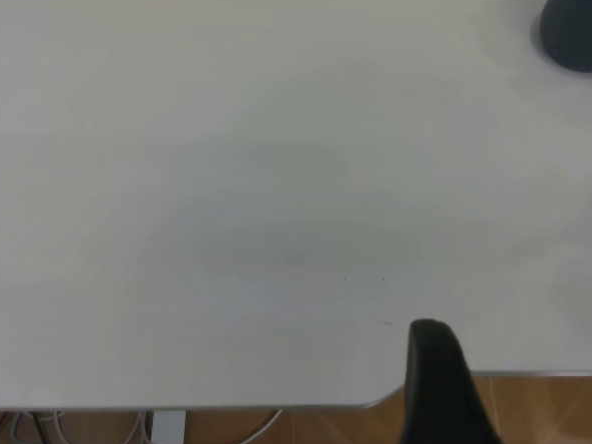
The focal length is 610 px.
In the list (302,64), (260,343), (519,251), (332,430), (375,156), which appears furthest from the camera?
(332,430)

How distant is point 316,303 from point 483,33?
322 millimetres

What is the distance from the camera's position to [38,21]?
594 mm

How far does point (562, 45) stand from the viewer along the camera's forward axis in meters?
0.557

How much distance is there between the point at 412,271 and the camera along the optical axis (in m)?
0.490

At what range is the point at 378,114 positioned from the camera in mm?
555

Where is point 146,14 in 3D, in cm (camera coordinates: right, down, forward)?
(-14.4, -20.1, 59.9)

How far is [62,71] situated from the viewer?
569 millimetres

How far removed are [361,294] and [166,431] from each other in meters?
1.006

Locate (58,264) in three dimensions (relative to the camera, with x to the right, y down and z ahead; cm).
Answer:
(-18.7, 3.4, 49.0)

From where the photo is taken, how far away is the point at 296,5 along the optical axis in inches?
23.95

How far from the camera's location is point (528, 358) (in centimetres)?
46.1

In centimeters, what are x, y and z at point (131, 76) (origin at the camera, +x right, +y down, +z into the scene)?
(-15.1, -13.4, 56.8)

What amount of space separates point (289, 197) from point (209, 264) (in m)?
0.089

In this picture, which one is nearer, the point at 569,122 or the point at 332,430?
the point at 569,122

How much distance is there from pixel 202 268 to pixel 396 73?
0.853ft

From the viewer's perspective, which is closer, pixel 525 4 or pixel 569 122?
pixel 569 122

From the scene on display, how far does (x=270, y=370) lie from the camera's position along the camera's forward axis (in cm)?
45.7

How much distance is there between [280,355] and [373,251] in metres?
0.113

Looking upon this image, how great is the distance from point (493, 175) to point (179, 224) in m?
0.272

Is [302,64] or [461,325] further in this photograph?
[302,64]

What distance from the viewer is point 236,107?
55.6cm

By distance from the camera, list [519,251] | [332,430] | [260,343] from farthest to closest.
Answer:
[332,430]
[519,251]
[260,343]
